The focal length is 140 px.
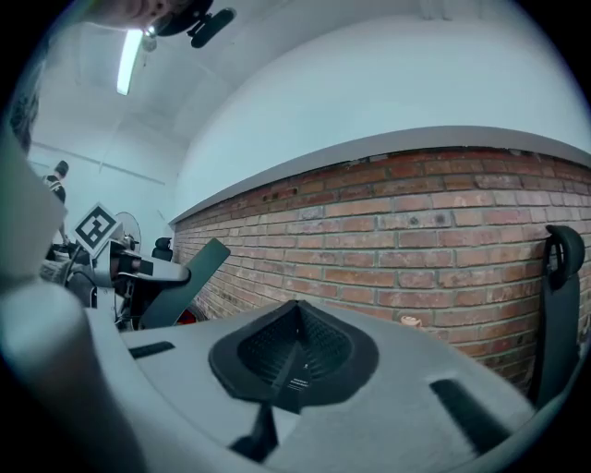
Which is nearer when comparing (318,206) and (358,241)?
(358,241)

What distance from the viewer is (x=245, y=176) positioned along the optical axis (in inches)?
24.40

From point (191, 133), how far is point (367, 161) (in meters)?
3.17

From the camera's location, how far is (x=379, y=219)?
16.20 inches

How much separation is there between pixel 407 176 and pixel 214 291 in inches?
48.92

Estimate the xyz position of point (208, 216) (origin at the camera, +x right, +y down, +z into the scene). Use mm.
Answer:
(-798, -151, 1122)

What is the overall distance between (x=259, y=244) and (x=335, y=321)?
656 mm

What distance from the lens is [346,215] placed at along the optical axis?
47.5cm

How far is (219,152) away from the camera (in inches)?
35.89

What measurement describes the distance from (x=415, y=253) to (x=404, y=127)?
0.36 m

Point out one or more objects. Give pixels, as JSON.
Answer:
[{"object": "held handset", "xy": [211, 29]}]

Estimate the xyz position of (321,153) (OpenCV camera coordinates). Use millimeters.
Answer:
(83, -269, 429)

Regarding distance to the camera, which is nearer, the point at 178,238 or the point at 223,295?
the point at 223,295

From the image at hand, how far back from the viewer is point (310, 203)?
563 mm

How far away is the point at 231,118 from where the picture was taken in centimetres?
98.4

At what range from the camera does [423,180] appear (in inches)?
13.44

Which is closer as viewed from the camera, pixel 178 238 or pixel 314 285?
pixel 314 285

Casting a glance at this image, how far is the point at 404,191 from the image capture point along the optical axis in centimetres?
37.5
